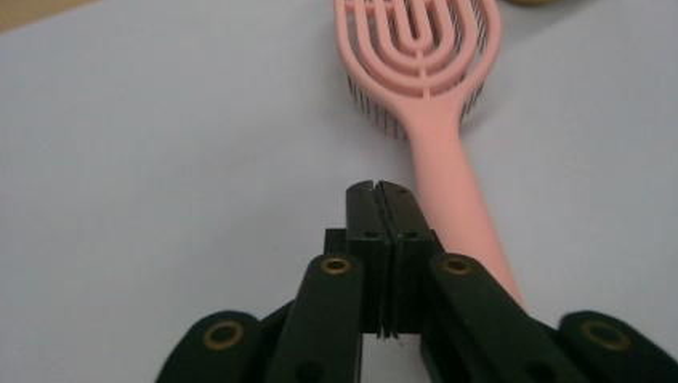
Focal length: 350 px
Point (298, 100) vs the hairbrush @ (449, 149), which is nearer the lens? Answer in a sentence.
Comparing point (298, 100) and the hairbrush @ (449, 149), the smaller distance from the camera belongs to the hairbrush @ (449, 149).
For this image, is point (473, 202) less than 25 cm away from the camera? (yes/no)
yes
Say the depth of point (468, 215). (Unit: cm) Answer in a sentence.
The range from the camera to point (468, 215) is 11.6 cm.
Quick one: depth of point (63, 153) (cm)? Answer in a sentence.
From the lens, point (63, 153) is about 18.1 cm away.
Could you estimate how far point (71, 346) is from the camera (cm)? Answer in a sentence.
The z-distance from the camera to point (71, 346) is 13.4 cm.
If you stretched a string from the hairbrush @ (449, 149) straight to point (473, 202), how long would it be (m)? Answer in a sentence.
The 3D distance between the hairbrush @ (449, 149) and point (473, 202) comes to 0.024 m.
